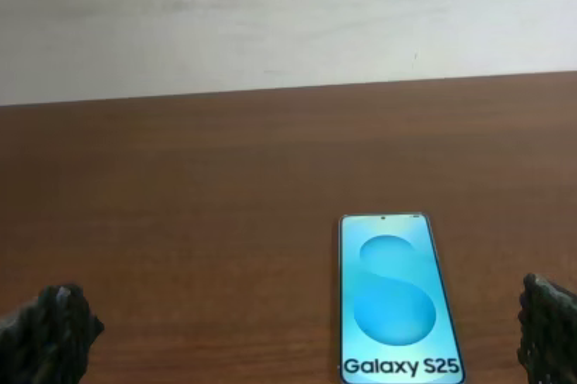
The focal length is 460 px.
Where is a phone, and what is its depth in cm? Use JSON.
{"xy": [401, 360], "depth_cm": 25.8}
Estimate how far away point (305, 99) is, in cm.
58.9
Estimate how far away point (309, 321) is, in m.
0.294
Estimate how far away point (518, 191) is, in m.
0.398
